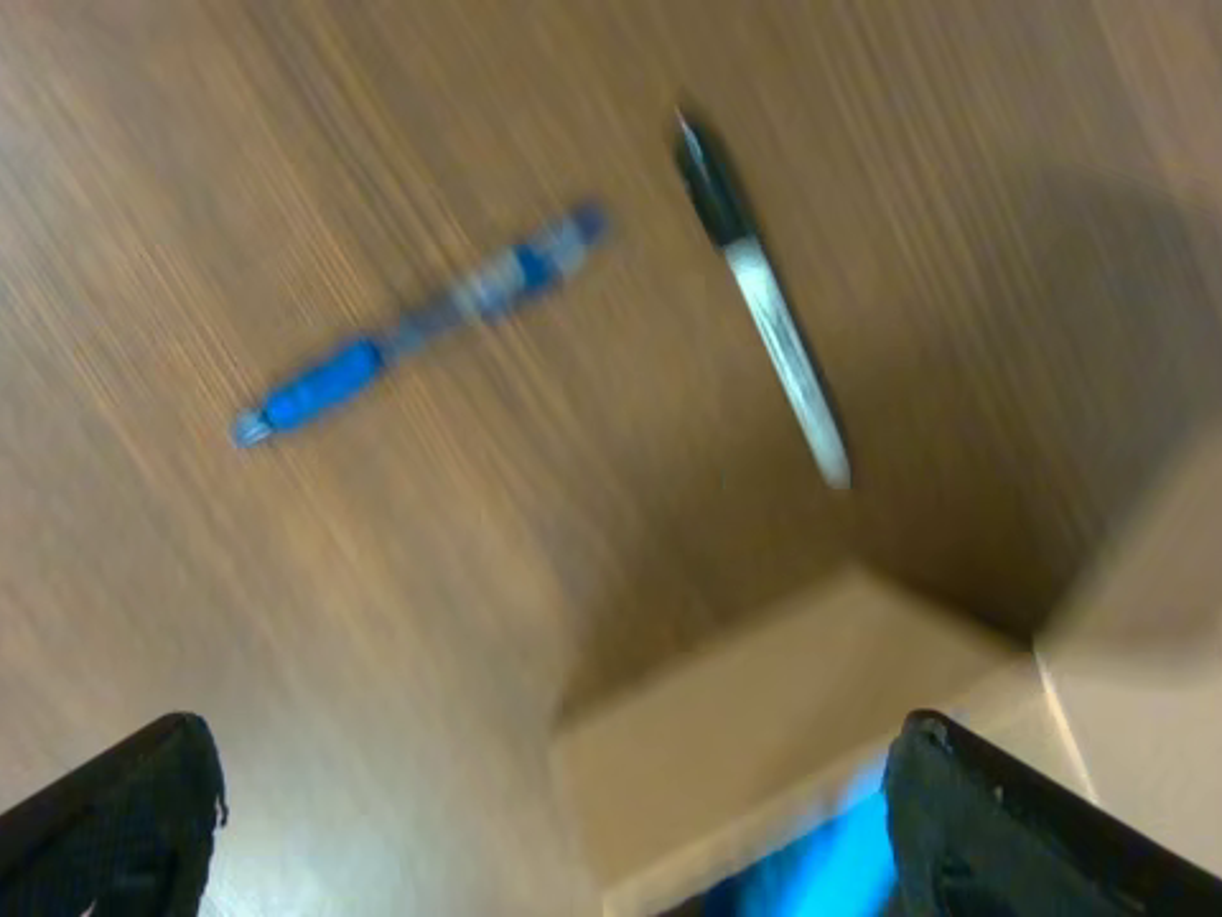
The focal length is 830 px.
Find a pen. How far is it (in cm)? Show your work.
Location: (525, 271)
Edge pixels: (234, 440), (604, 225)
Span in the image = sqrt((604 - 234)^2 + (440 - 225)^2) = 428 px
Physical span: about 14.6 cm
Distance = focal length * physical span / span in the image = 830 * 14.6 / 428 = 28.3 cm
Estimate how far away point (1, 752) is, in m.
0.281
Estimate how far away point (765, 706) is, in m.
0.266
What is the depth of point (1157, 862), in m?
0.061
